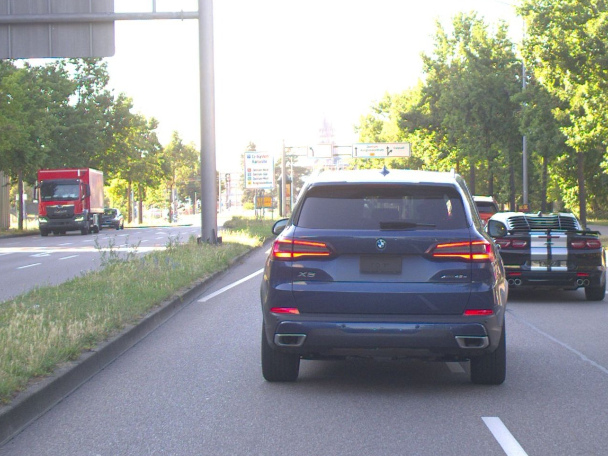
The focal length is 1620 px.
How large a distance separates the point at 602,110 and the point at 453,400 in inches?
1341

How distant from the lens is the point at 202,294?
76.2 feet

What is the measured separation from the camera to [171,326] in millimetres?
18846

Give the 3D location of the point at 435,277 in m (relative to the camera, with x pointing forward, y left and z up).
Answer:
(11.83, -0.96, -0.36)

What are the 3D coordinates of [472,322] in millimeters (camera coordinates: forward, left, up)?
(11797, -1228, -681)

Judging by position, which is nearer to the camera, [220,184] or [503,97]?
[220,184]

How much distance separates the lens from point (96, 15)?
41337 mm

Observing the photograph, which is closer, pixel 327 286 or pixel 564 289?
pixel 327 286

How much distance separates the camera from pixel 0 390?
34.3 feet

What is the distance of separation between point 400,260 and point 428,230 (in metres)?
0.30

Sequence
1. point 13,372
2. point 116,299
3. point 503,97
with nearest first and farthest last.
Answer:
point 13,372 < point 116,299 < point 503,97

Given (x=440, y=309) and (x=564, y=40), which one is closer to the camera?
(x=440, y=309)

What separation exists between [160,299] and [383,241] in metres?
8.77

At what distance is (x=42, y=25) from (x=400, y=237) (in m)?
31.2

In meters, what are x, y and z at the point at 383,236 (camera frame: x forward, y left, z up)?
(11.81, -0.58, -0.06)

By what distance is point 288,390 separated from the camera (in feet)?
40.9

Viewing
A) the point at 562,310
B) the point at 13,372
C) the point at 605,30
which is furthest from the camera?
the point at 605,30

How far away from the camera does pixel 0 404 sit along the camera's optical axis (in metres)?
10.1

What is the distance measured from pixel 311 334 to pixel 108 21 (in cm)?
3069

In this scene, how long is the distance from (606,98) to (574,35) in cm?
257

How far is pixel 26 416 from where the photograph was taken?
10.2 meters

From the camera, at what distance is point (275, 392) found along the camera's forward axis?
12.8m

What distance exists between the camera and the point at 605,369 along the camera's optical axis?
48.0ft
